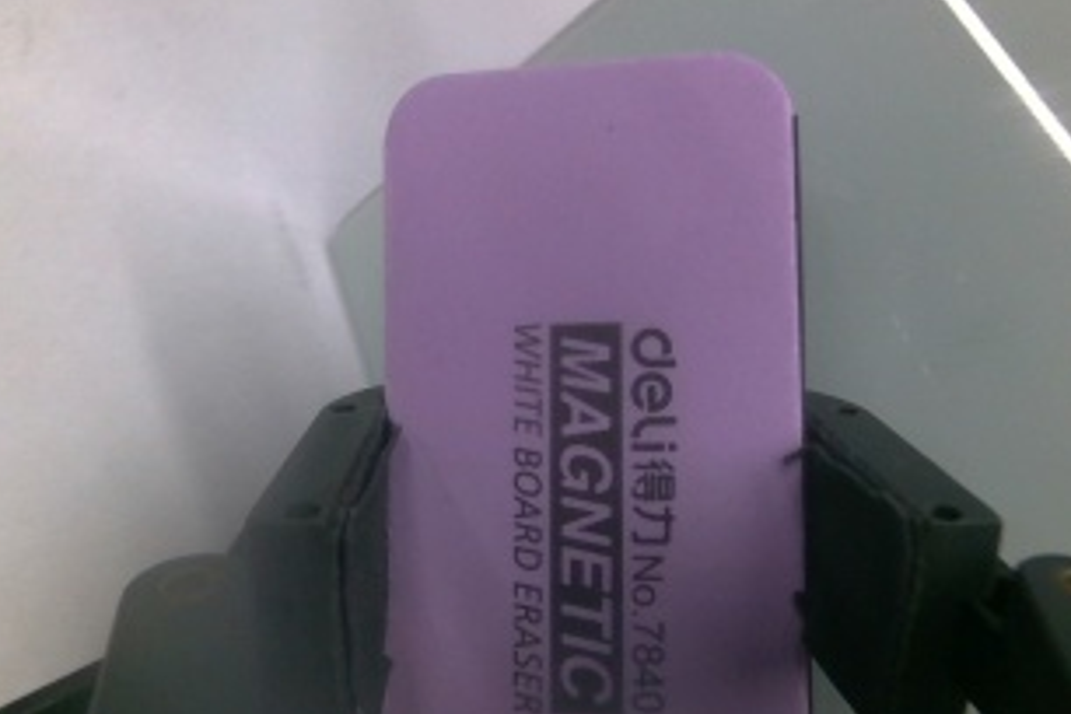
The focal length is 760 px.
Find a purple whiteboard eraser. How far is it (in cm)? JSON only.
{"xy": [596, 694], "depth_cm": 7.8}
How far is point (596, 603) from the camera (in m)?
0.078
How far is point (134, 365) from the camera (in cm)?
13.4
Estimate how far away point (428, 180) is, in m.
0.082
